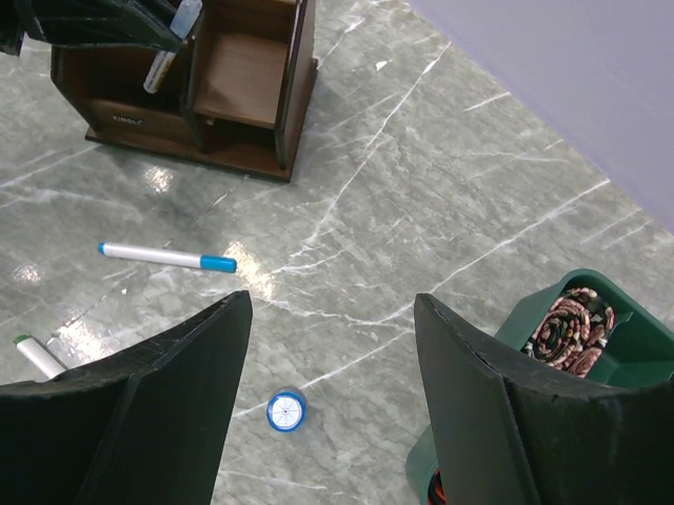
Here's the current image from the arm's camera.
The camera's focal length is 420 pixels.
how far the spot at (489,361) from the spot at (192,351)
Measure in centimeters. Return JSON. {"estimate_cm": 6.5}
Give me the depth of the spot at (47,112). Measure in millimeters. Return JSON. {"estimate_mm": 408}
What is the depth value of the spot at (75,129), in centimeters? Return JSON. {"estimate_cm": 40.6}
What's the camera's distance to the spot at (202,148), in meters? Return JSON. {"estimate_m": 0.386}
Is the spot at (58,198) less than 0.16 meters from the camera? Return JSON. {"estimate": false}
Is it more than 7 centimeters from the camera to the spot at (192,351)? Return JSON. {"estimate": true}
